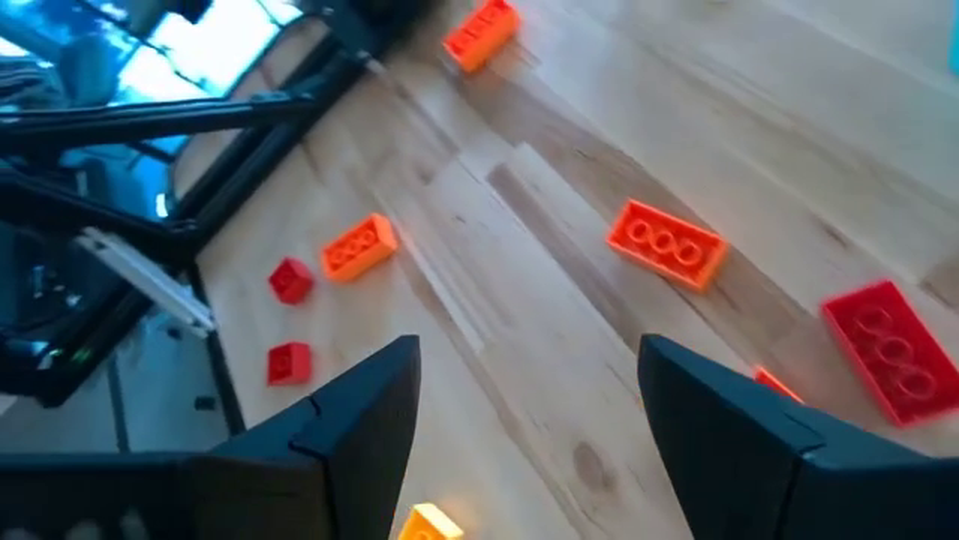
I want to know the distance between the gripper fingertips and the orange block at (669, 245).
~21.8 cm

What's the distance between the gripper's fingertips and the red block at (884, 348)?
~21.8 cm

